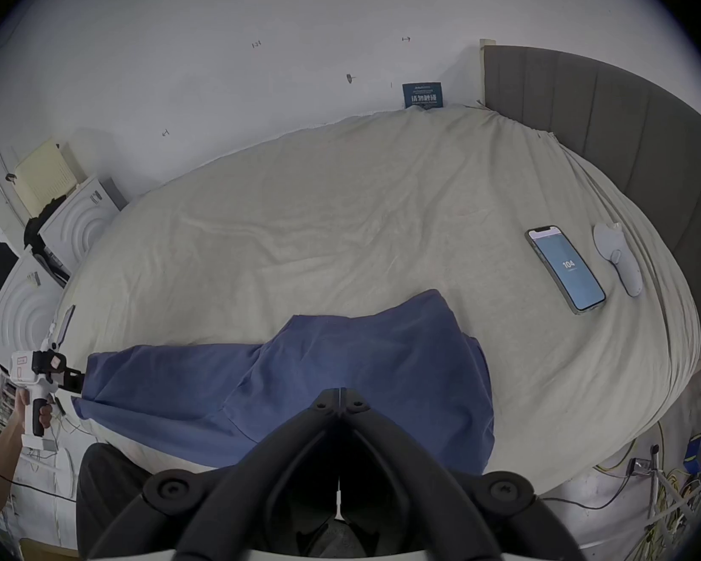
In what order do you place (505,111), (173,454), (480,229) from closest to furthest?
(173,454)
(480,229)
(505,111)

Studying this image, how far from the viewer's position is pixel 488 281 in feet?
0.86

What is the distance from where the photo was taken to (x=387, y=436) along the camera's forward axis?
6.7 cm

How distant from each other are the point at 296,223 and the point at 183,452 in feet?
1.26

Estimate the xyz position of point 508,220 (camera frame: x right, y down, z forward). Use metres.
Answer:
(0.243, -0.093, 0.316)

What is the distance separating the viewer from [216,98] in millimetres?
810

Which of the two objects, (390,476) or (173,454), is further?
(173,454)

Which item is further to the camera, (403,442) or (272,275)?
(272,275)

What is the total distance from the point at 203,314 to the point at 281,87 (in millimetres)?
1040

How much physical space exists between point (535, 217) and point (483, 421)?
1.057ft

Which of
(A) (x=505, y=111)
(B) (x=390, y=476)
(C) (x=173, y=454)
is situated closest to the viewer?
(B) (x=390, y=476)

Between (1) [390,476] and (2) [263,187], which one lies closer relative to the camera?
(1) [390,476]

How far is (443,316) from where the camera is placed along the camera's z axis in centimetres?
22.8

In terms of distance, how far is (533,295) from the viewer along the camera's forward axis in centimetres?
23.8

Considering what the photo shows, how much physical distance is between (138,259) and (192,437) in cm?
53.9

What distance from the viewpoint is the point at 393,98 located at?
2.857 ft

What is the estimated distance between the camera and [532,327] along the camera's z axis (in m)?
0.21

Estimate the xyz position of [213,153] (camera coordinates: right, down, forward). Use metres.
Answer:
(-0.707, -0.677, 1.023)

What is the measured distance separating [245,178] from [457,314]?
635mm

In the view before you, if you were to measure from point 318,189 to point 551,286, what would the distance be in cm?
43.1

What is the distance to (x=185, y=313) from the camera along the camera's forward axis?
32.5 centimetres

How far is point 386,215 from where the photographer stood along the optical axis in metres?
0.37

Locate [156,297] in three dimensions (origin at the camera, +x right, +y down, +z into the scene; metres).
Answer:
(-0.372, 0.030, 0.366)
